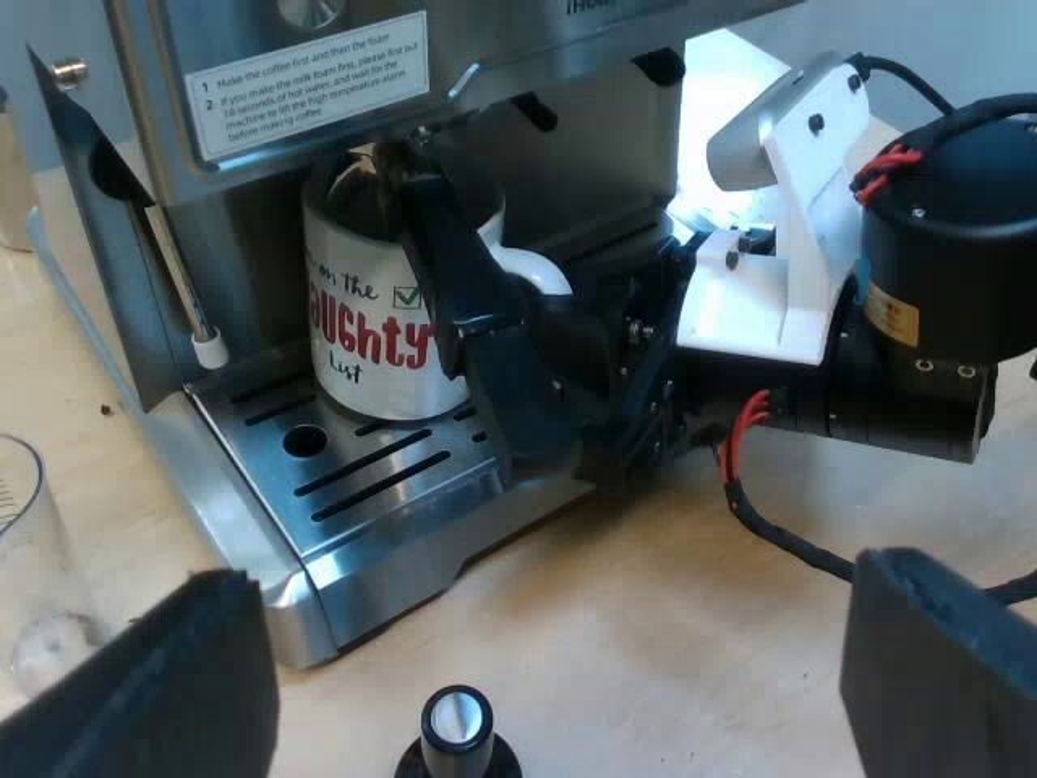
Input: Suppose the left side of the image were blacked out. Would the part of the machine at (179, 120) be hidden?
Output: yes
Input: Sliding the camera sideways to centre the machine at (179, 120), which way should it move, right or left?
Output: left
